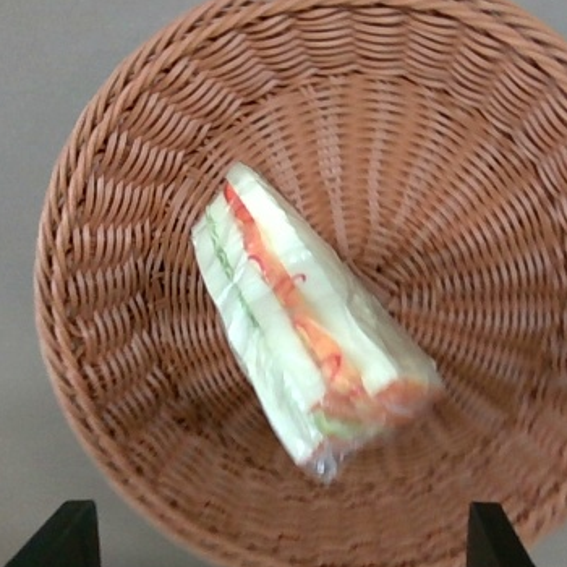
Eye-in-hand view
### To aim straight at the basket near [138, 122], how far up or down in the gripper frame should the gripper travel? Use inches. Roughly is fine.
5 inches up

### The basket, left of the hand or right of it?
left

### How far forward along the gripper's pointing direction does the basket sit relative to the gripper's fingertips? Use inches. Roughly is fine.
about 5 inches

